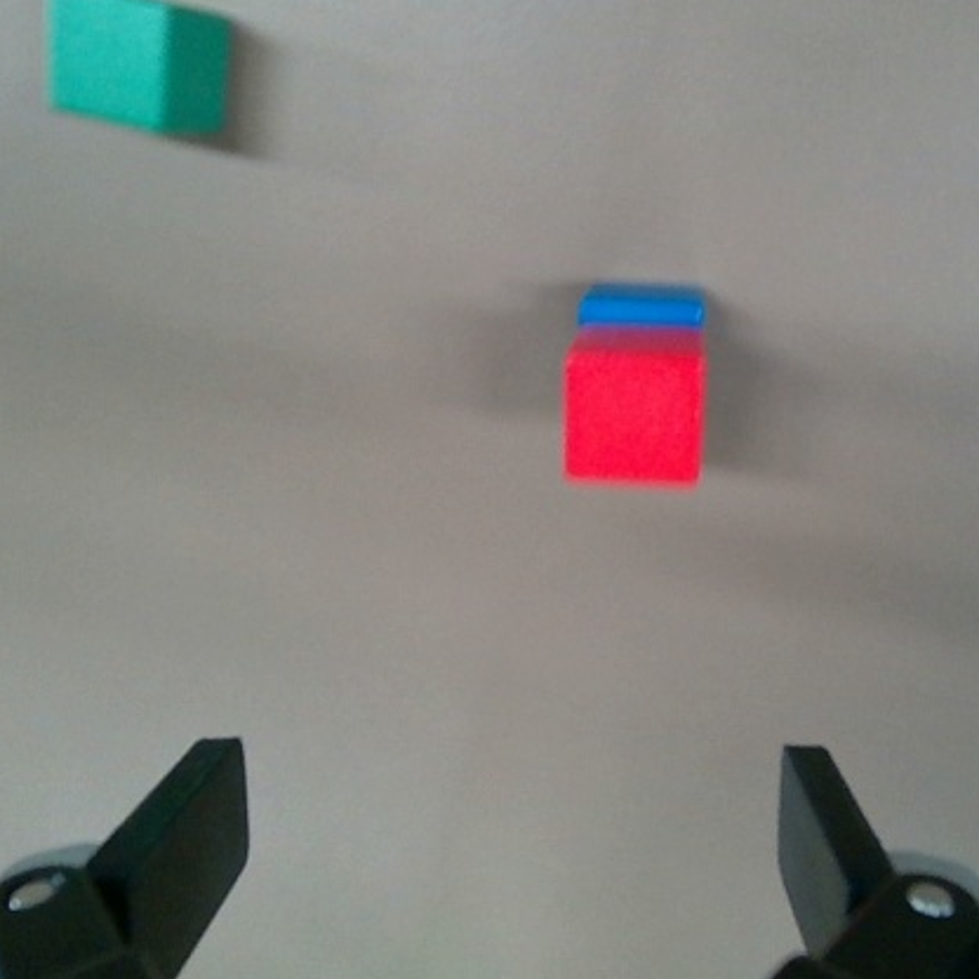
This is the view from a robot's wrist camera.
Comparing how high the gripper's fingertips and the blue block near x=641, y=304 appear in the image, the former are lower.
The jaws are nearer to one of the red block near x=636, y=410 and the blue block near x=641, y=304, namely the red block.
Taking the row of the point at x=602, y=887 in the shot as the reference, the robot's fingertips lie above it.
